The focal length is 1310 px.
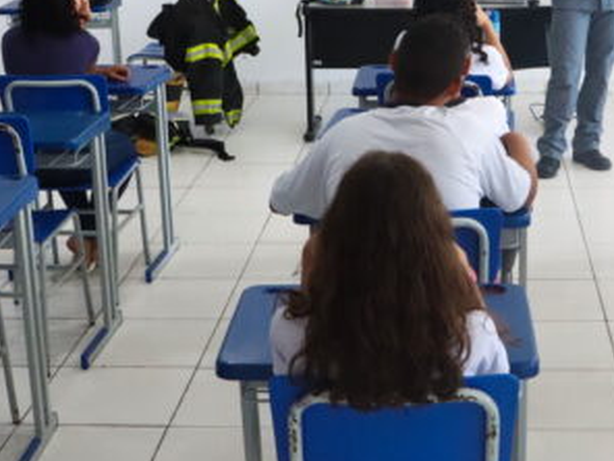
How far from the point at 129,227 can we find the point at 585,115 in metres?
2.18

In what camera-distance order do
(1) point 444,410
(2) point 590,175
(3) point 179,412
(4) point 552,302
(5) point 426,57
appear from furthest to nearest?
(2) point 590,175 → (4) point 552,302 → (3) point 179,412 → (5) point 426,57 → (1) point 444,410

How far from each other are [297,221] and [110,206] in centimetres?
147

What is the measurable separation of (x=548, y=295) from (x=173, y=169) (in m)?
2.47

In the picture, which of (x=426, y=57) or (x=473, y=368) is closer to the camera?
(x=473, y=368)

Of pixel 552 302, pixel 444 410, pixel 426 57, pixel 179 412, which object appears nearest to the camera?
pixel 444 410

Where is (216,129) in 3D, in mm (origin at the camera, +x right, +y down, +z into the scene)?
(-478, -539, 7094)

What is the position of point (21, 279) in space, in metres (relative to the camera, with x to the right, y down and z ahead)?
(-0.68, 0.12, 3.23)

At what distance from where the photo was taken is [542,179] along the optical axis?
582 centimetres

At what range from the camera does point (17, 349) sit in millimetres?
4027

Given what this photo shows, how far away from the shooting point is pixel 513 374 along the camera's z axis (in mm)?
1896

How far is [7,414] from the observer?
354 cm

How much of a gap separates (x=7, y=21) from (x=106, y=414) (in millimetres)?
5057

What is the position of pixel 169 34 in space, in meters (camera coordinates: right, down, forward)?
(-0.69, -0.99, 6.74)

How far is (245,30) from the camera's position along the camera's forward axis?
273 inches

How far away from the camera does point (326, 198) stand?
281cm

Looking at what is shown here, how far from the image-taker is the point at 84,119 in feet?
12.9

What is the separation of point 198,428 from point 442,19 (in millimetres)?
1227

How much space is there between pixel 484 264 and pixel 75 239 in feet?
7.75

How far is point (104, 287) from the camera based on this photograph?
4014mm

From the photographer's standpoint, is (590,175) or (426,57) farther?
(590,175)

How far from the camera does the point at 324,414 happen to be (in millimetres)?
1792

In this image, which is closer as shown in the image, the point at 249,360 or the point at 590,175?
the point at 249,360
